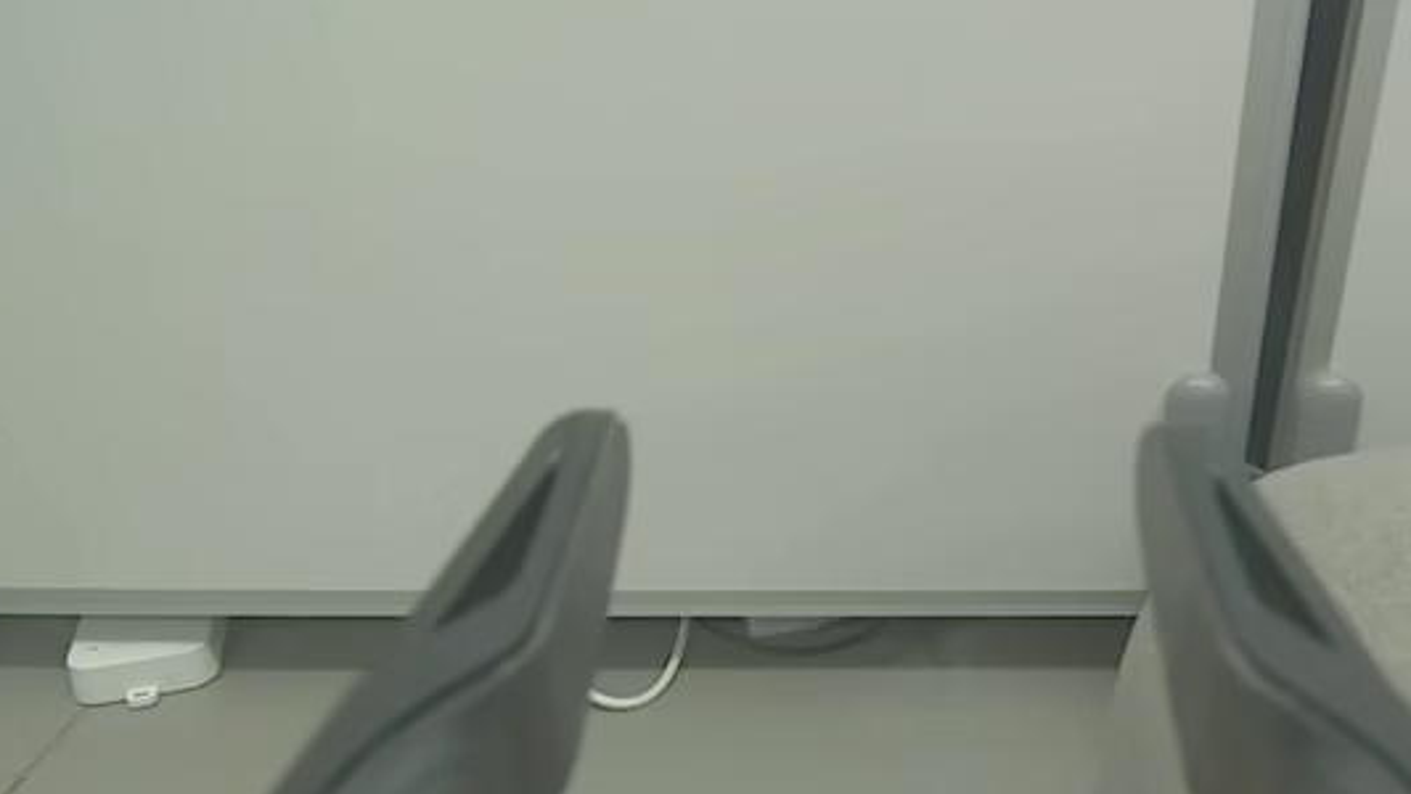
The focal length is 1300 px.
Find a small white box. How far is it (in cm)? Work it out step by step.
Position in the image: (144, 660)
Edge pixels: (67, 661), (221, 661)
Apparent size = 221 − 67 = 154 px
Physical size ≈ 10.0 cm
Depth = focal length × physical size ÷ apparent size = 1300 × 10.0 ÷ 154 = 84.4 cm
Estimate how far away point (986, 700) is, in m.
0.89
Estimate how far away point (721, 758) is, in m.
0.84
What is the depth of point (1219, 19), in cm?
69.9
